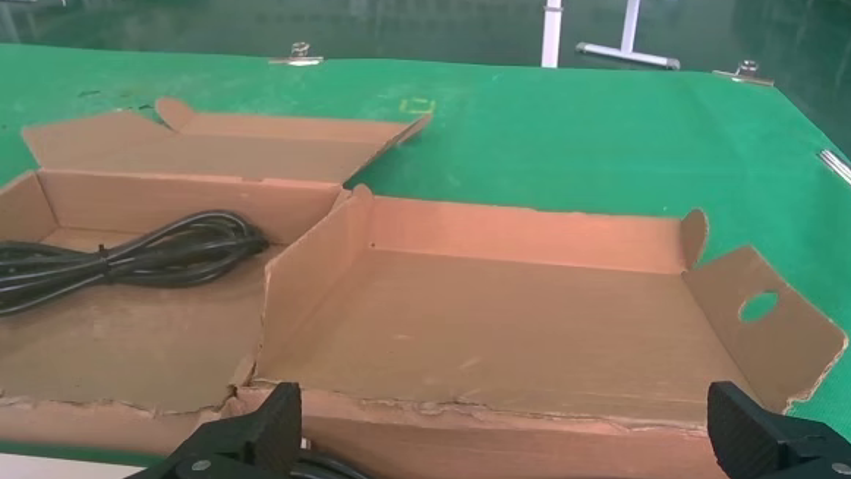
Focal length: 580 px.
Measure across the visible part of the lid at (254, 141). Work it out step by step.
Actual size ≈ 29.4 cm
Edges: (24, 129), (386, 148)
Apparent size = √((386 − 24)² + (148 − 129)²) = 362 px
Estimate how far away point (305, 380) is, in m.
0.265
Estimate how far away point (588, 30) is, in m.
2.803
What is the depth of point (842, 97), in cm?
235.4
